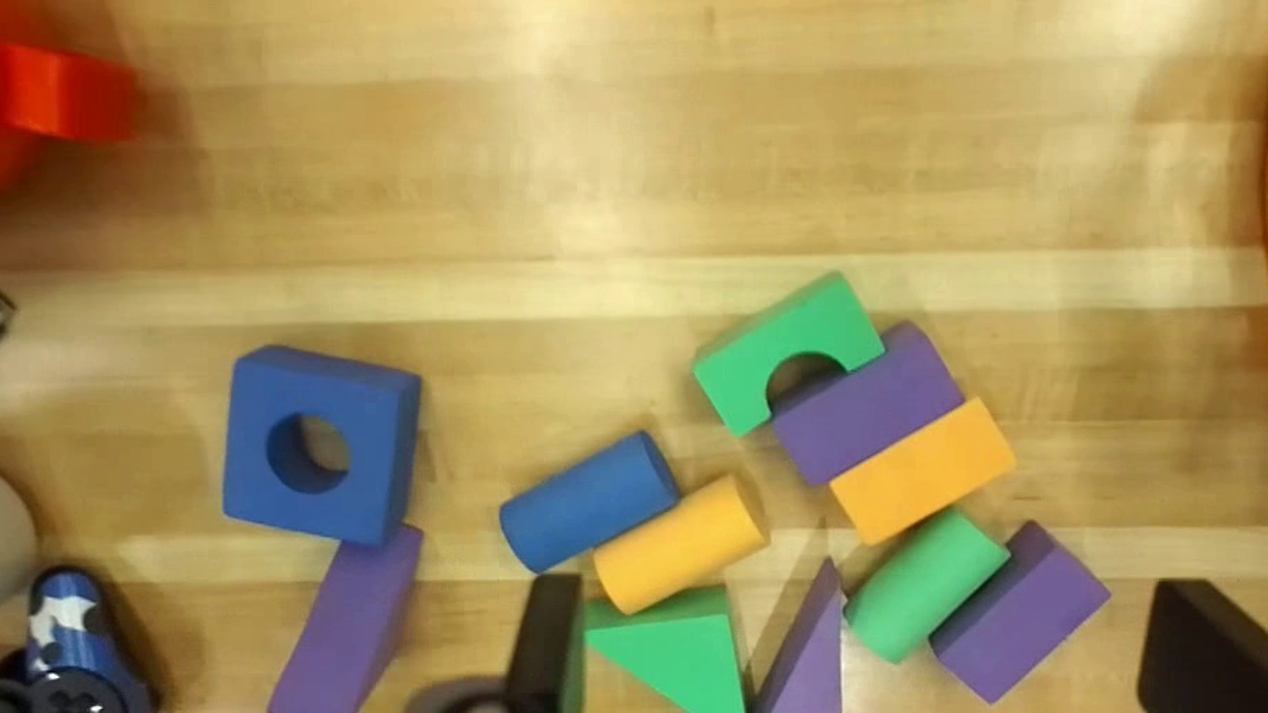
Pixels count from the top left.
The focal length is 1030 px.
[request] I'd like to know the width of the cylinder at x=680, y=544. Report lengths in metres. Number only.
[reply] 0.035
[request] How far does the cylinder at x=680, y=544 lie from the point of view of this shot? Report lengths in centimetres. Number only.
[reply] 45.9
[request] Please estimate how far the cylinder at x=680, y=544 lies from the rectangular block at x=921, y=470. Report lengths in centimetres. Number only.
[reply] 11.1
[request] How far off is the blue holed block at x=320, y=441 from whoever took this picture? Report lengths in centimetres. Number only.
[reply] 49.0
